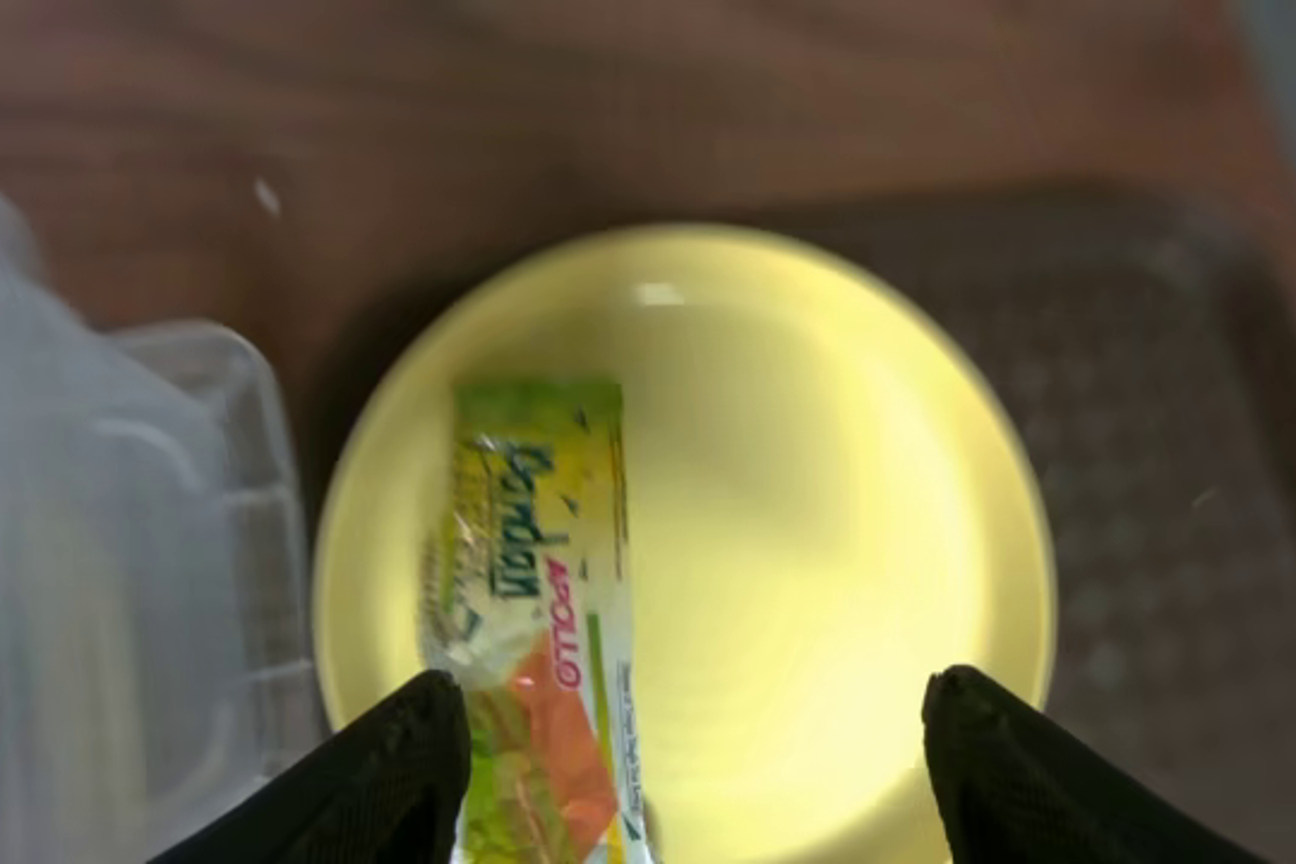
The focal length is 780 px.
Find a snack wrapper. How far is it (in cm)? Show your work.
Location: (526, 598)
Edge pixels: (422, 630), (628, 618)
Size in the image = sqrt((628 - 422)^2 + (630 - 618)^2) = 206 px
Actual size ≈ 5.1 cm
Depth = focal length * actual size / size in the image = 780 * 5.1 / 206 = 19.3 cm
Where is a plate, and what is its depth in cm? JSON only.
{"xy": [841, 555], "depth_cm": 22.1}
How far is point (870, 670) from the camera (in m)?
0.21
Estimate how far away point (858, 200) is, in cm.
25.1
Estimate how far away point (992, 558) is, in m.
0.21
